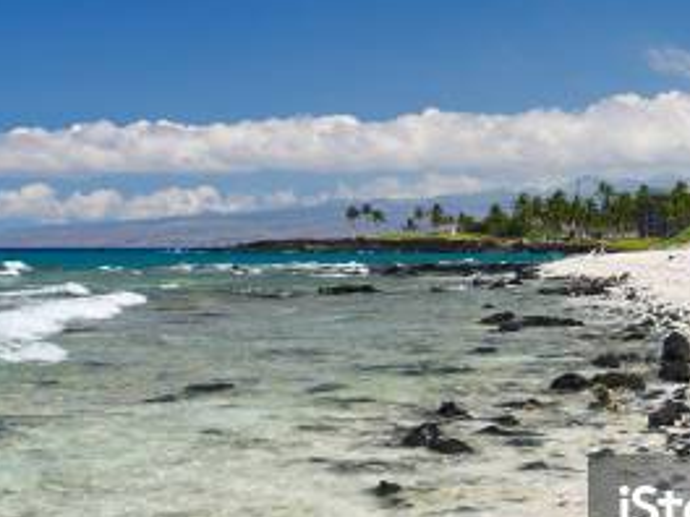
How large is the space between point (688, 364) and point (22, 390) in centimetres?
1365

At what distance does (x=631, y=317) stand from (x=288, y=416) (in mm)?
21677

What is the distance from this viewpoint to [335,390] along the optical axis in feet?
71.8

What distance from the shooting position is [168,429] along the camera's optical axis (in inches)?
706

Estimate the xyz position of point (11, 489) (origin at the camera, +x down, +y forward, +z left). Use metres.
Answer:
(2.96, 14.02, 4.22)

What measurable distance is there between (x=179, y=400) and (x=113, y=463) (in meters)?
5.69

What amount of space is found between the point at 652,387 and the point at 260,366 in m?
10.2

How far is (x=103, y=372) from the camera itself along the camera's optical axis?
25.9 meters

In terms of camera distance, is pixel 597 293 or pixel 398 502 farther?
pixel 597 293

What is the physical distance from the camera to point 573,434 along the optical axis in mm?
16107

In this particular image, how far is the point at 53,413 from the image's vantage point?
1972 cm

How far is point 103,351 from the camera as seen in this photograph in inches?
1215

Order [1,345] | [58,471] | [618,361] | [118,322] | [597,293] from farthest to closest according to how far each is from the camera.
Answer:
[597,293] > [118,322] > [1,345] > [618,361] > [58,471]

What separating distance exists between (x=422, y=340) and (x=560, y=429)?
626 inches

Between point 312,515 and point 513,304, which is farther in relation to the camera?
point 513,304

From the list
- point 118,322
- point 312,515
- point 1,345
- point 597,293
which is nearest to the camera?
point 312,515

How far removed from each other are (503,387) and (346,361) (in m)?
6.45

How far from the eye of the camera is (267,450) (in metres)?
15.9

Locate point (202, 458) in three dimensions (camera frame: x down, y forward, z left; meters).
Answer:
(2.88, 15.56, 2.03)

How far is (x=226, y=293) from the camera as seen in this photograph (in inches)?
2586

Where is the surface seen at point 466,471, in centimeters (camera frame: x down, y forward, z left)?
(281, 1400, -160)

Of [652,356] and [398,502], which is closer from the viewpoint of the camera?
[398,502]

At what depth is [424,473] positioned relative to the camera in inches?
549
